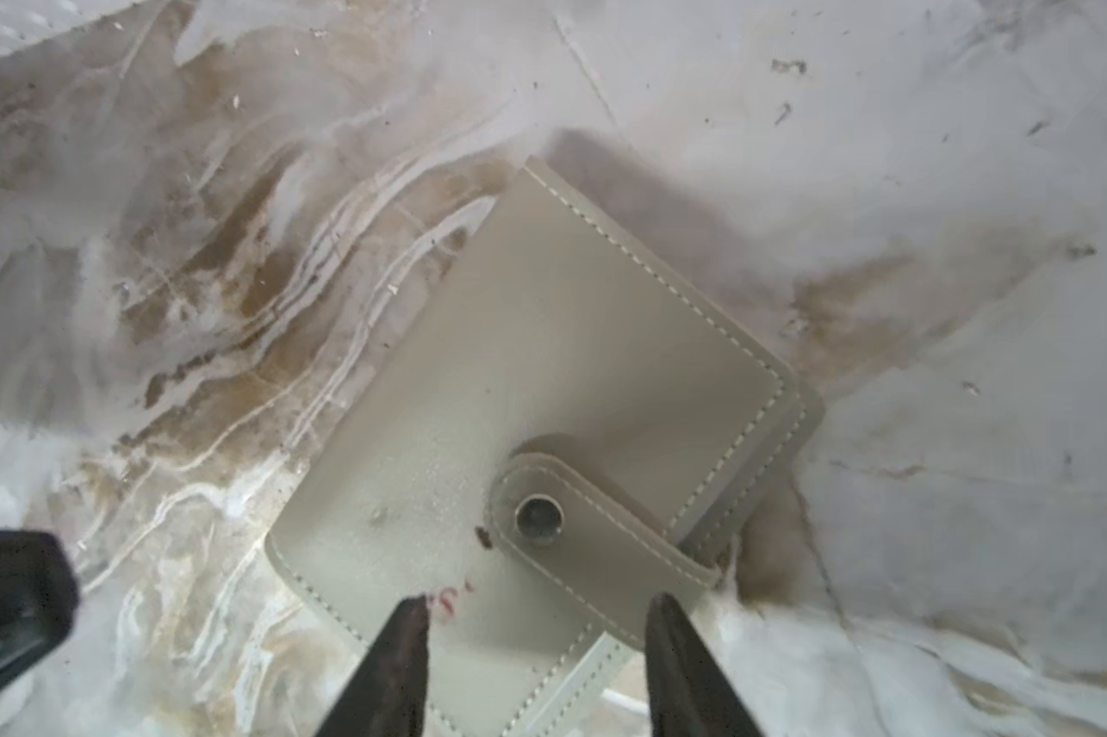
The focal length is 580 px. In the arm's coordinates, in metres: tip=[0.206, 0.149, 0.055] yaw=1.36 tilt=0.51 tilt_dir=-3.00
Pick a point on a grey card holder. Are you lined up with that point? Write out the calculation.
Grey card holder: pixel (569, 384)
Going straight down, the gripper lands at: (560, 575)
Offset right in the image ≈ 0.001 m
Offset up in the image ≈ 0.035 m
Image right, in the arm's axes = (cos(yaw), sin(yaw)) = (cos(1.36), sin(1.36)) = (0.209, 0.978)
Image up, in the arm's axes = (-sin(yaw), cos(yaw)) = (-0.978, 0.209)
Move = offset right * image right + offset up * image up = 0.001 * (0.209, 0.978) + 0.035 * (-0.978, 0.209) = (-0.034, 0.008) m
New position = tip + move = (0.206, 0.149) + (-0.034, 0.008) = (0.172, 0.157) m
Length of the move = sqrt((-0.034)^2 + 0.008^2) = 0.035 m
Lined up (within 0.02 m)? 0.035 >= 0.02, so no
